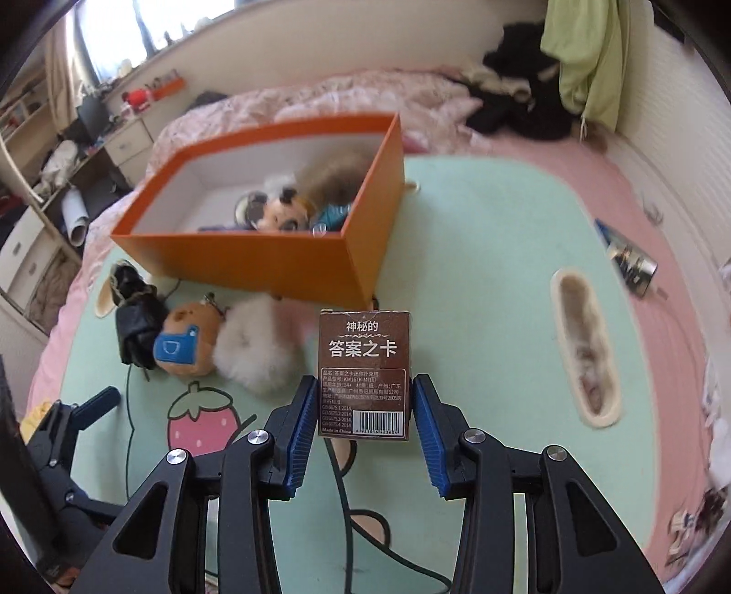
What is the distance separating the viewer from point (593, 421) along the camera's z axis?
4.51 inches

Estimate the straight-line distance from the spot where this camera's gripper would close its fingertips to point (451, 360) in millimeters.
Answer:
52

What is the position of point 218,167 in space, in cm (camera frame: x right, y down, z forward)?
(-14.9, -14.6, 23.2)

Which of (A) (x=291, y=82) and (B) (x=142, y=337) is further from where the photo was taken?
(A) (x=291, y=82)

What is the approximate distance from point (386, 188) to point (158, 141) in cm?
110.9

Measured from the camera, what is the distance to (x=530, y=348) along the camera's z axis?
0.145 m

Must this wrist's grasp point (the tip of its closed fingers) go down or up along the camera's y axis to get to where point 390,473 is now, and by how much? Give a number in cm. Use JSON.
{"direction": "down", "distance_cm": 4.5}

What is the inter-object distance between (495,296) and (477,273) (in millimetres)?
20

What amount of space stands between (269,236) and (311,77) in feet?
4.558

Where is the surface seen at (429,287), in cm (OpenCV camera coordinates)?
(4.0, -1.6, 17.4)

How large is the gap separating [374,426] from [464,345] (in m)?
0.074

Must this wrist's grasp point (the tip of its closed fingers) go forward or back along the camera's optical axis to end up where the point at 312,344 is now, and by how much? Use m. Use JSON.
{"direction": "forward", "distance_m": 0.039}

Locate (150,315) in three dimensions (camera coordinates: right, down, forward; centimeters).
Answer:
(-15.7, 0.2, 16.4)

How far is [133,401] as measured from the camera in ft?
0.539

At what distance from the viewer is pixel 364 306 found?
0.169 metres

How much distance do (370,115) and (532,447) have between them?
24.0cm

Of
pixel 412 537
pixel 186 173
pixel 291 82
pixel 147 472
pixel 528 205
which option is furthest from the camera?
pixel 291 82

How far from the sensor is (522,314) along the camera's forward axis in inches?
6.12

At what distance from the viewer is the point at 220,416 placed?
15.2 centimetres

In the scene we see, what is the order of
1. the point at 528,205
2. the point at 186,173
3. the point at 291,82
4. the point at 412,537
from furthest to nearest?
the point at 291,82
the point at 186,173
the point at 528,205
the point at 412,537

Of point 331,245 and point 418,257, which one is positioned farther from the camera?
point 418,257

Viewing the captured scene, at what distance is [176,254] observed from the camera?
0.536 ft

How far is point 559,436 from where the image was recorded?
0.384ft

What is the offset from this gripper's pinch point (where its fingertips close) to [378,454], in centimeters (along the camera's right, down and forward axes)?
(0.6, 3.6, 0.2)

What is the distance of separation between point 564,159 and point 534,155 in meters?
0.107

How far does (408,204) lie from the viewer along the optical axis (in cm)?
21.3

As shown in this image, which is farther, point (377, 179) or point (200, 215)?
point (200, 215)
